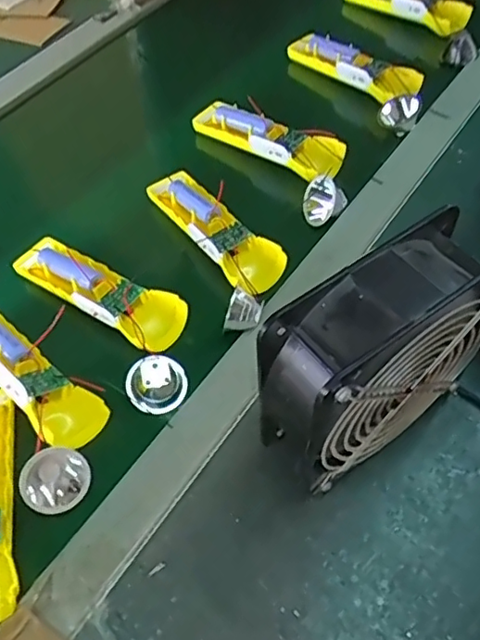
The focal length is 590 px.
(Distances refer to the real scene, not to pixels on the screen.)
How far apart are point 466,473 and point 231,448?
16.2cm

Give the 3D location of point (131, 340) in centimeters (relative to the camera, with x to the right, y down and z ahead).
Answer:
(-8.1, 1.6, 44.5)

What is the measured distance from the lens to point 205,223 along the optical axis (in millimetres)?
495

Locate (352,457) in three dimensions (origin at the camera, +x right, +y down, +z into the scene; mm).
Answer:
(72, 87, 369)

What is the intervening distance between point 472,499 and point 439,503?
0.070ft

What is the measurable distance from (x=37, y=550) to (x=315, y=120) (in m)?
0.479

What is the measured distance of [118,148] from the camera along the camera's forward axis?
0.776m

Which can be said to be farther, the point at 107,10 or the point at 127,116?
the point at 127,116

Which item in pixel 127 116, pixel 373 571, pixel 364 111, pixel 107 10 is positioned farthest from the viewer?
pixel 127 116

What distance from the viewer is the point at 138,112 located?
2.465 ft

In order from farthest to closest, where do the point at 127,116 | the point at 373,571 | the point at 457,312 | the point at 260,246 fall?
the point at 127,116, the point at 260,246, the point at 373,571, the point at 457,312

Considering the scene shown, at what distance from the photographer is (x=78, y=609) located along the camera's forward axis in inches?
13.75

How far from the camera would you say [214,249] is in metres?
0.484

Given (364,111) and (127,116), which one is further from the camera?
(127,116)

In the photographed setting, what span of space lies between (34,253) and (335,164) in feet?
0.900

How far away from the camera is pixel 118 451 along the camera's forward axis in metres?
0.415

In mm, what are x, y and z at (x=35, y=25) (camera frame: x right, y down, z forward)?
(-217, -311, 661)

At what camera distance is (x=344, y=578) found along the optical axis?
35.7 cm

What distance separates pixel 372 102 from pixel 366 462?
1.208 feet

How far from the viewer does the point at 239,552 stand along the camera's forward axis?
1.205ft

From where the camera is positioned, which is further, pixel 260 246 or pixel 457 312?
pixel 260 246

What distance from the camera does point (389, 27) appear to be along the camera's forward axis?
630 mm

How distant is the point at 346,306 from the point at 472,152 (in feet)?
0.909
